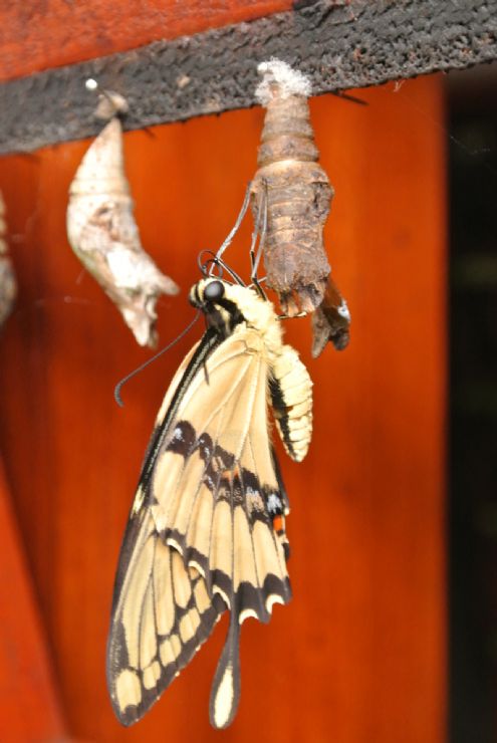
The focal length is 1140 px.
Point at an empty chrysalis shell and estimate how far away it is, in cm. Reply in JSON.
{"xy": [290, 192], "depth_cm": 15.7}
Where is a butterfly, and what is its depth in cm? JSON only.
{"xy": [208, 505], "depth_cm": 17.4}
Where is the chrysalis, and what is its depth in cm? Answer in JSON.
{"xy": [113, 230], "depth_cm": 19.2}
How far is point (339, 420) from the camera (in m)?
0.240
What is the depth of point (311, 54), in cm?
16.8
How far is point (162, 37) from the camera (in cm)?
18.6
